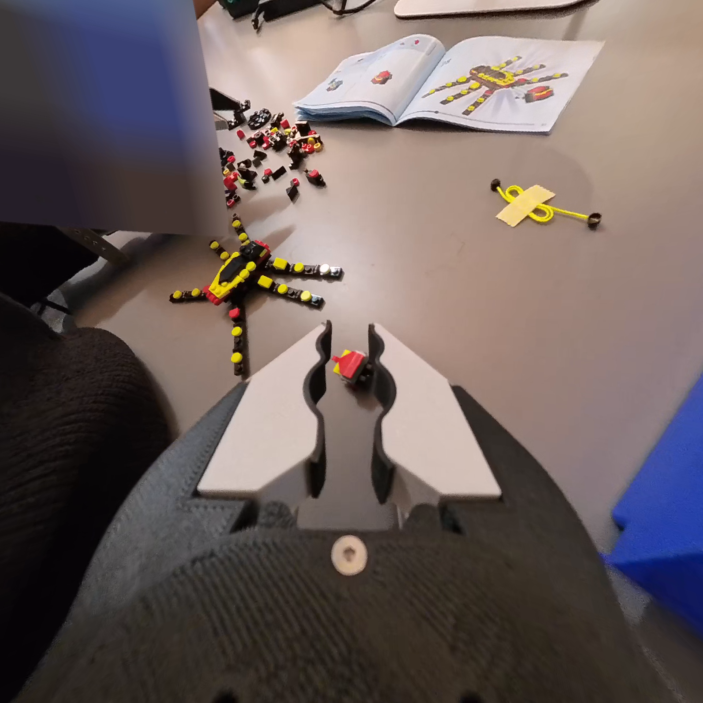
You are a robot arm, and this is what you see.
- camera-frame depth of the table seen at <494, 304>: 178 millimetres.
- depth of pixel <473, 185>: 219 millimetres.
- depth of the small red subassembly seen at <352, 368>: 174 millimetres.
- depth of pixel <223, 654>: 40 millimetres.
